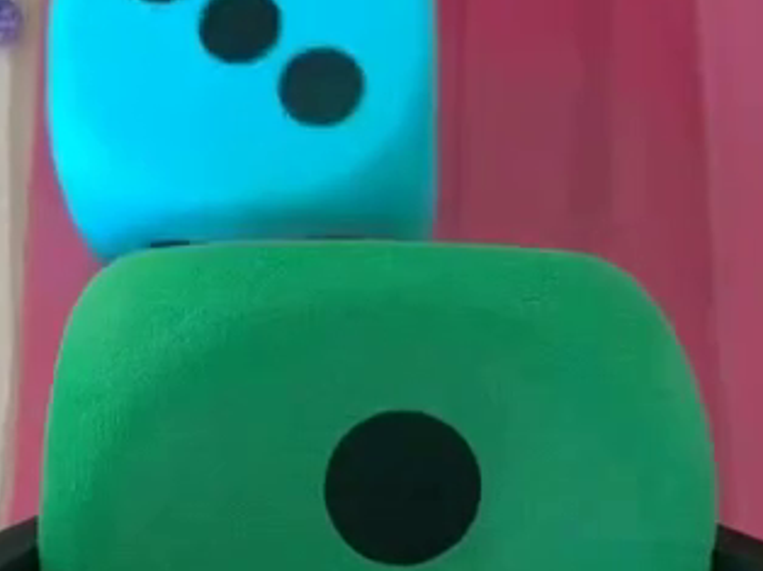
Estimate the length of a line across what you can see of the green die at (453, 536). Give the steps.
True span ≈ 7.5 cm
Opposite edges: (40, 536), (710, 536)
Span in the image = 710 − 40 = 670 px
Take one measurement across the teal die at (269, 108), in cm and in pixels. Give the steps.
True span ≈ 7.8 cm
Opposite edges: (47, 108), (433, 108)
Span in the image = 433 − 47 = 386 px
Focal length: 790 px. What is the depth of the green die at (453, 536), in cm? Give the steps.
Depth = focal length × true span ÷ span in the image = 790 × 7.5 ÷ 670 = 8.8 cm
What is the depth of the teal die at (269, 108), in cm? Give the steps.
Depth = focal length × true span ÷ span in the image = 790 × 7.8 ÷ 386 = 16.0 cm
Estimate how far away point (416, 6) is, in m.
0.16
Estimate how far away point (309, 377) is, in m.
0.09
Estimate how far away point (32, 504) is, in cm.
22.9
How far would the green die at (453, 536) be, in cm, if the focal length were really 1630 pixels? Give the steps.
Depth = focal length × true span ÷ span in the image = 1630 × 7.5 ÷ 670 = 18.2 cm
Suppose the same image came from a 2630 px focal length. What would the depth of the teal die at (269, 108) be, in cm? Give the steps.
Depth = focal length × true span ÷ span in the image = 2630 × 7.8 ÷ 386 = 53.1 cm
